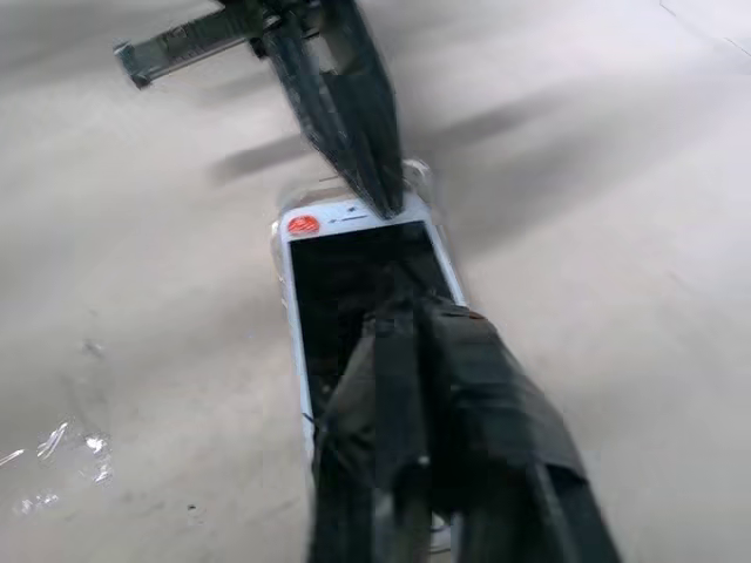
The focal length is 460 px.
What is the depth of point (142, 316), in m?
0.155
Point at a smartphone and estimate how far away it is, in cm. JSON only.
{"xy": [343, 255], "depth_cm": 16.1}
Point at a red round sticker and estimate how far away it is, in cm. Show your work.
Location: (306, 223)
Edge pixels: (287, 226), (319, 224)
Apparent span = √((319 - 287)² + (226 - 224)²) = 32 px
Actual span ≈ 1.1 cm
Distance = focal length · actual span / apparent span = 460 · 1.1 / 32 = 15.8 cm
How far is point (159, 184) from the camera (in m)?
0.182
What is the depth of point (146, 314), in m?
0.156
